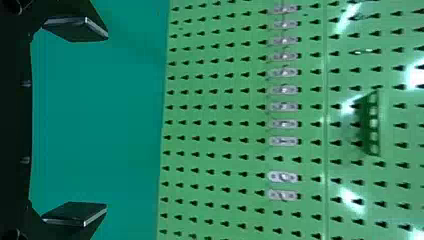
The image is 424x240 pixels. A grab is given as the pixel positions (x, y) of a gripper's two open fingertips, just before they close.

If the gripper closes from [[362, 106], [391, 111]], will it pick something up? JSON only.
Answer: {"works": true}

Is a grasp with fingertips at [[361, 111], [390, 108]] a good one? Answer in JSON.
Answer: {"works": true}

